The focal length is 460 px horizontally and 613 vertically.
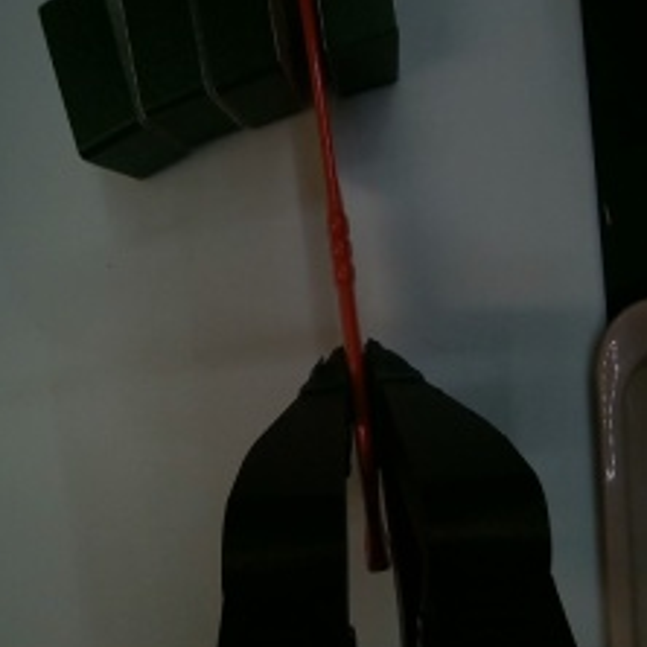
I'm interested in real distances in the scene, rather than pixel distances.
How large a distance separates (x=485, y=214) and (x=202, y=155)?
3.71 inches

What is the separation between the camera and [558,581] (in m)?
0.15

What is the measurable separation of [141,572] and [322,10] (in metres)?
0.15

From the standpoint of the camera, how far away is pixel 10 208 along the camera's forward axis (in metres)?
0.17

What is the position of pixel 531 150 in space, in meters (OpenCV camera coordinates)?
(0.065, -0.041, 0.139)

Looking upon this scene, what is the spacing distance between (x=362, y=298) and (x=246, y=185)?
48 mm

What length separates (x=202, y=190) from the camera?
155 mm

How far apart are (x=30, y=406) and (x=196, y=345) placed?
67 mm

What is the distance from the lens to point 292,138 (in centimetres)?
15.0

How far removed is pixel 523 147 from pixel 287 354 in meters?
0.09

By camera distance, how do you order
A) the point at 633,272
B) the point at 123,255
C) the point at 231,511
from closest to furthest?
the point at 231,511
the point at 633,272
the point at 123,255

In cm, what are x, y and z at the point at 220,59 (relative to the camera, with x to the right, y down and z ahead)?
(-2.6, -5.1, 11.7)

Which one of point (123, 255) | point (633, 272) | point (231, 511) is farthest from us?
point (123, 255)

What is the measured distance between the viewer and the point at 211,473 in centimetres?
16.2

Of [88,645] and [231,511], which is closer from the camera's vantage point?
[231,511]

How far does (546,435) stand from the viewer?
0.14m

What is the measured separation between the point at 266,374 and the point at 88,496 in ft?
0.25

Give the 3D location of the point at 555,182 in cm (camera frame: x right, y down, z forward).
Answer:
(7.2, -3.3, 13.9)

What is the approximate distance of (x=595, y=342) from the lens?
14.0 centimetres

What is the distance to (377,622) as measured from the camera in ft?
0.51

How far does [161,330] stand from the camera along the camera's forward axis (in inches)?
6.34

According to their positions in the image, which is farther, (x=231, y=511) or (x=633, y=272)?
(x=633, y=272)

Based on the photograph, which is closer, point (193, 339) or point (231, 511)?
point (231, 511)
